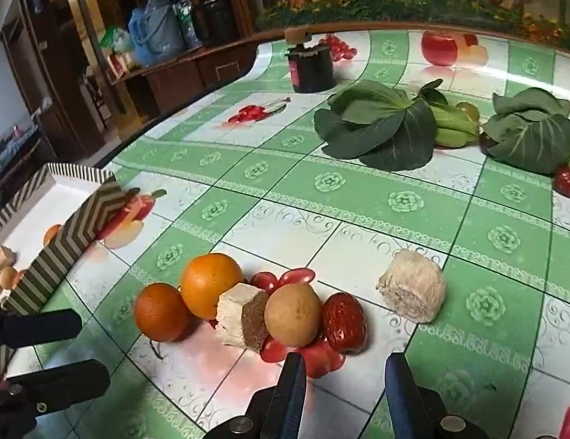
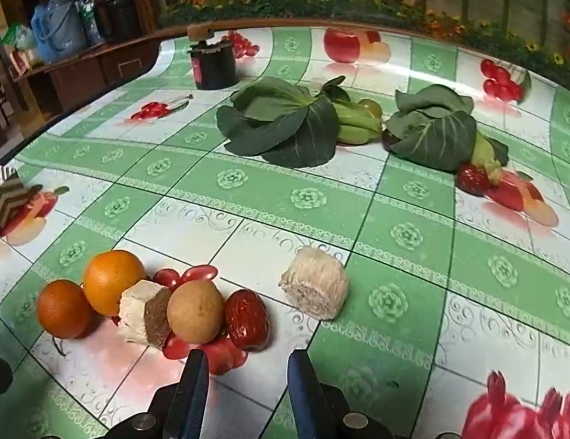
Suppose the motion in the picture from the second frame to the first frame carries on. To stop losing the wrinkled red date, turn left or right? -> right
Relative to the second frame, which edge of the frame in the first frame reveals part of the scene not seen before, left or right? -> left
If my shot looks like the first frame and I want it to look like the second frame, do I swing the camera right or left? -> right
